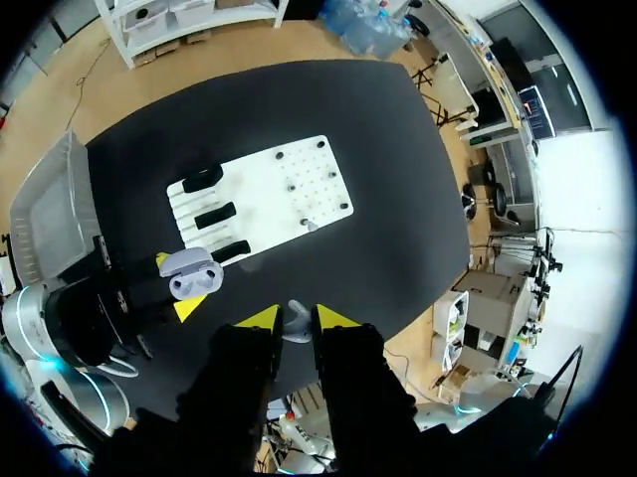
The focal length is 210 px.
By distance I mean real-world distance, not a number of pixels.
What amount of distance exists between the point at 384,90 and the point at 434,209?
0.32 m

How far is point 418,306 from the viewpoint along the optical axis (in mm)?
456

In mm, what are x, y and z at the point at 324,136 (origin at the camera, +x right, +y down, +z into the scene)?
(35, -177, 361)

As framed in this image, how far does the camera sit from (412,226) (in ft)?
1.43

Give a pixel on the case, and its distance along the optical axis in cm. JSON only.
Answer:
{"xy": [191, 277], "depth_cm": 15.4}

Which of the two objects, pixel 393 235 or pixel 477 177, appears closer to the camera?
pixel 393 235

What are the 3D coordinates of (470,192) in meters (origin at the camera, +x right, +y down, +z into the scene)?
(1.523, -0.368, 1.488)

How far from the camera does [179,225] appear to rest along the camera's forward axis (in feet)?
0.96

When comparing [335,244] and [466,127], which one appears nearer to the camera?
[335,244]

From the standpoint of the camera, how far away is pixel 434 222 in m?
0.46

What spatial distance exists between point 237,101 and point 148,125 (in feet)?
0.58

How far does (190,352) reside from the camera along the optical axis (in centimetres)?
30.4

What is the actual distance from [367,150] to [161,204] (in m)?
0.40

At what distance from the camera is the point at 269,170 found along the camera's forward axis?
335 mm

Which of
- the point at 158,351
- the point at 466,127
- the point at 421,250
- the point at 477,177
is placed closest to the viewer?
the point at 158,351

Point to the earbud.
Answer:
[296, 323]

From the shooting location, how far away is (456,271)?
0.50 metres

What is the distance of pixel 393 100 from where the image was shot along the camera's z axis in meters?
0.42

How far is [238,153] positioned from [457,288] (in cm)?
192.0
